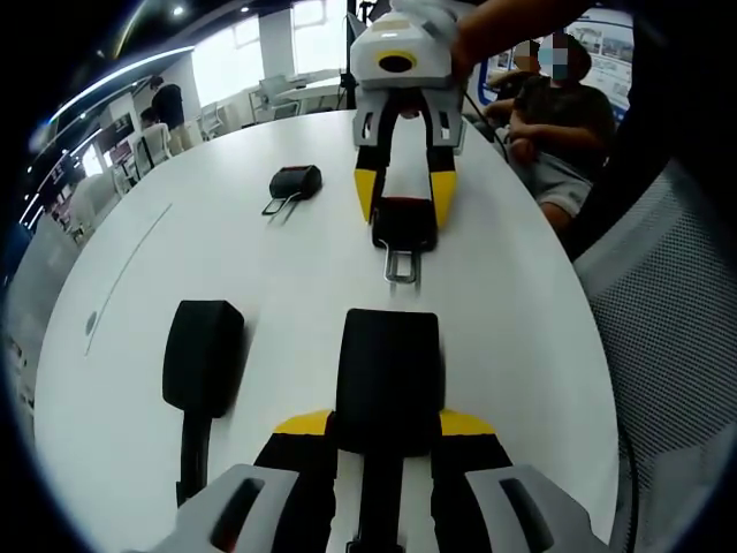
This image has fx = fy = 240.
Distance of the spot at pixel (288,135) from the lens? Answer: 40.6 cm
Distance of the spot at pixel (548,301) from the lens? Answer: 16.0 cm
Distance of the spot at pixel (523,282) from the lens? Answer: 17.1 cm
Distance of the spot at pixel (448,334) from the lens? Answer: 14.7 cm
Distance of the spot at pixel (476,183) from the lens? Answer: 26.1 cm
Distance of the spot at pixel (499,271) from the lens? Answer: 17.7 cm
